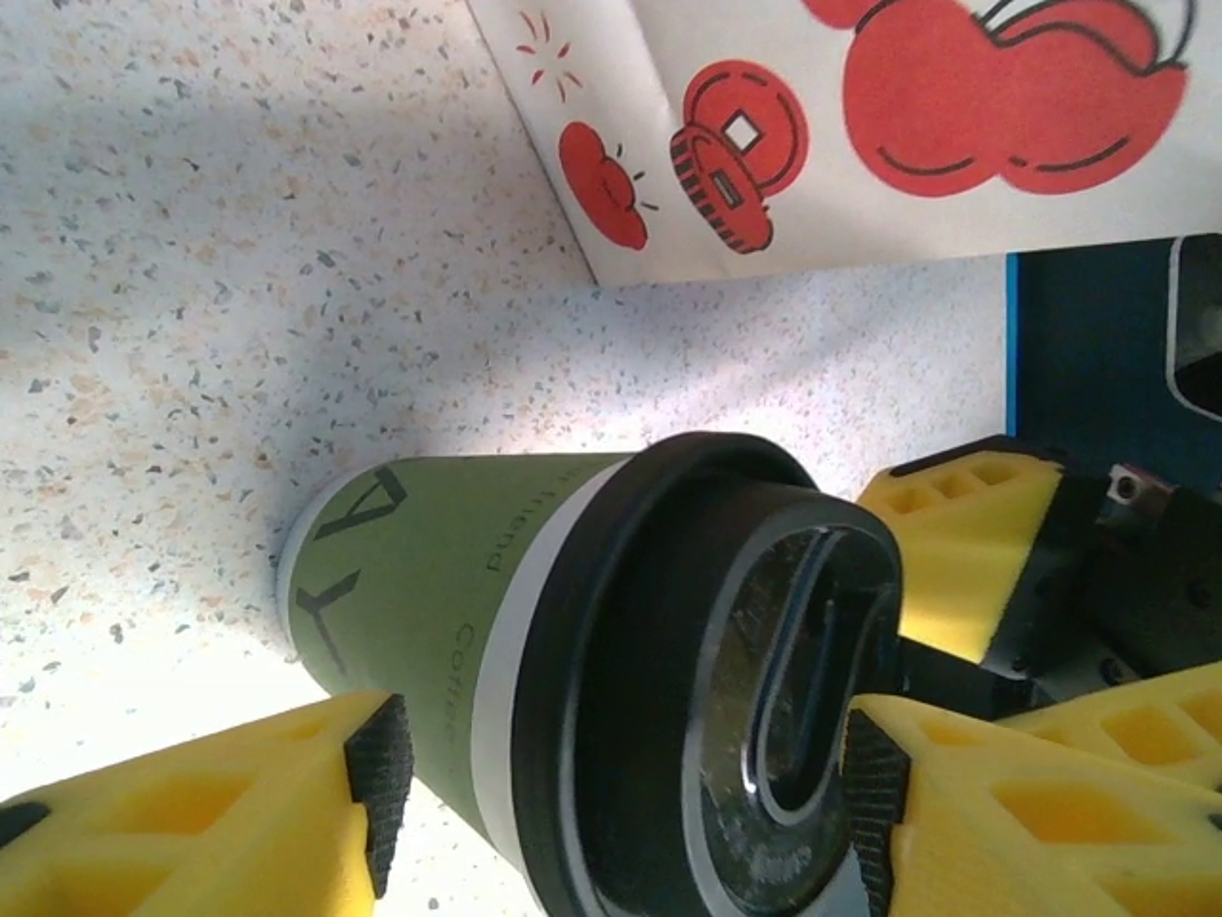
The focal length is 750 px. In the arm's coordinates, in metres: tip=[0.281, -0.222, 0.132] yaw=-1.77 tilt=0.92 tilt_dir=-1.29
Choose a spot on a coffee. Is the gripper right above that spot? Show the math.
Coffee: pixel (575, 650)
Where the gripper would land: (535, 696)
Gap right in the image ~ 0.003 m
Gap up in the image ~ 0.007 m
Image right, in the arm's axes = (cos(yaw), sin(yaw)) = (cos(-1.77), sin(-1.77)) = (-0.198, -0.980)
Image up, in the arm's axes = (-sin(yaw), cos(yaw)) = (0.980, -0.198)
Move = gap right * image right + gap up * image up = 0.003 * (-0.198, -0.980) + 0.007 * (0.980, -0.198) = (0.006, -0.004) m
New position = tip + move = (0.281, -0.222) + (0.006, -0.004) = (0.287, -0.226) m
Distance to move = sqrt(0.006**2 + (-0.004)**2) = 0.007 m
Lined up (within 0.02 m)? 0.007 < 0.02, so yes
